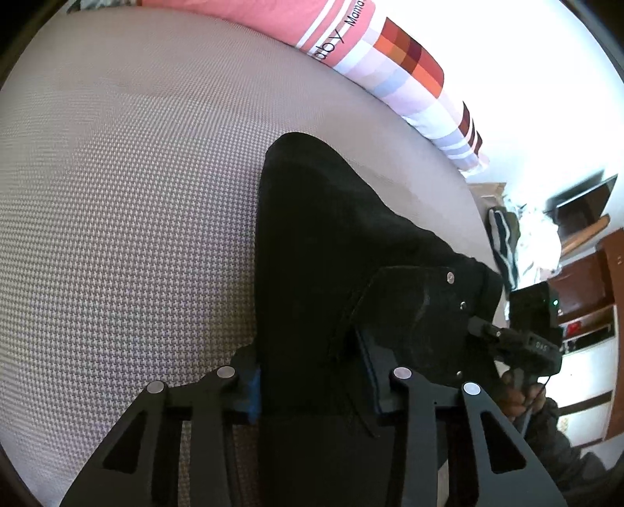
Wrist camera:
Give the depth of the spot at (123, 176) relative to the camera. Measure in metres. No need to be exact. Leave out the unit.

0.10

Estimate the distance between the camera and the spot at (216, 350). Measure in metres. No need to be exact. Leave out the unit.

0.10

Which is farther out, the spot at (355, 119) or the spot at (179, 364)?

spot at (355, 119)

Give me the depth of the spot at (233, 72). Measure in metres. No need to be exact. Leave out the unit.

0.17

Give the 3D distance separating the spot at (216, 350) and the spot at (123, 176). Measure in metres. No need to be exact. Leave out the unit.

0.11

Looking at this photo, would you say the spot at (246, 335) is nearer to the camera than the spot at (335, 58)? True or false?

True.

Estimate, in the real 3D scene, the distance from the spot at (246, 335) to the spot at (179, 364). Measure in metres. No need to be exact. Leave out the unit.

0.04

